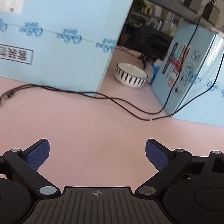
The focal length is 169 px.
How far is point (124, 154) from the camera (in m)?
0.304
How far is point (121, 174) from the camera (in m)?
0.262
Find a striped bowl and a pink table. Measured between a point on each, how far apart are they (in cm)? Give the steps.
Striped bowl: pixel (130, 74), depth ≈ 53.8 cm
Pink table: pixel (93, 124), depth ≈ 34.6 cm
Offset in the image plane ≈ 17.9 cm
Depth offset = 53.8 - 34.6 = 19.2 cm
Distance = √(offset in the image plane² + depth offset²) = √(17.9² + 19.2²) = 26.2 cm
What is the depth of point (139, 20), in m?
3.409
